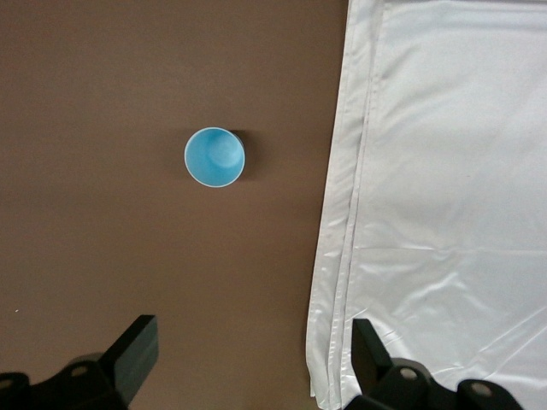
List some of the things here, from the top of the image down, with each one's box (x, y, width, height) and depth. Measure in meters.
white satin cloth: [307, 0, 240, 410]; 0.523 m
blue cup: [185, 127, 60, 61]; 0.497 m

